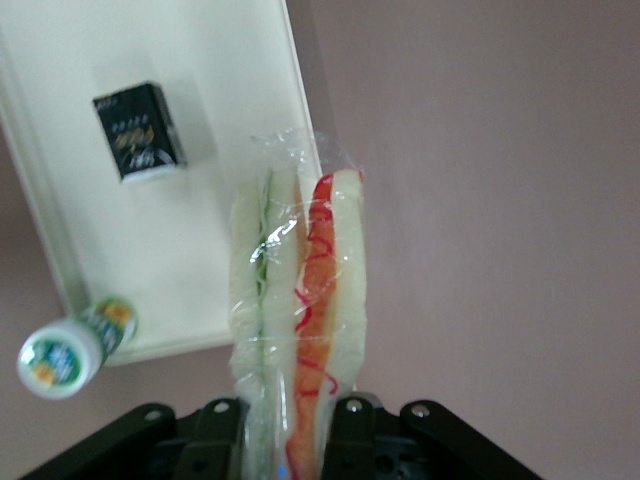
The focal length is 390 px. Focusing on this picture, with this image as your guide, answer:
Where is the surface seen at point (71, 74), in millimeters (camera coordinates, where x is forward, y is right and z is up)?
(341, -226, 148)

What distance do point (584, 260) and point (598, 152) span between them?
99mm

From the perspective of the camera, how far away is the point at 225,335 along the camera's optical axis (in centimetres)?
37.6

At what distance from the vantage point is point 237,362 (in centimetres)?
13.5

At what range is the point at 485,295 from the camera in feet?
1.21

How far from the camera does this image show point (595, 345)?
373 millimetres

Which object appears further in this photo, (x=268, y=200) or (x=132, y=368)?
(x=132, y=368)

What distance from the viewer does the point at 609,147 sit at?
341mm

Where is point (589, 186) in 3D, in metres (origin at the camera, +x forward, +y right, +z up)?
(0.347, 0.241, 0.049)

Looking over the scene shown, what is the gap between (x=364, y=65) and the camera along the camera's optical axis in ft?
1.10

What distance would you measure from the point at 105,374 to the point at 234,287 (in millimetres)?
332

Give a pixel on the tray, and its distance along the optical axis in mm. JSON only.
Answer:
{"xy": [201, 230], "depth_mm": 362}

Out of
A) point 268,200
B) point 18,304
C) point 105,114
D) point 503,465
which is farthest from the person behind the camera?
point 18,304

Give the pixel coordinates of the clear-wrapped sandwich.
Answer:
(297, 300)

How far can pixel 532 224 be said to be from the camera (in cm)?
35.4

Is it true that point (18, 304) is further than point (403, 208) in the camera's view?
Yes

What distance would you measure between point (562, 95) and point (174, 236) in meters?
0.37

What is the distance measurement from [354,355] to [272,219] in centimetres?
6.1

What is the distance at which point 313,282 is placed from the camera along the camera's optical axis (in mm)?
145
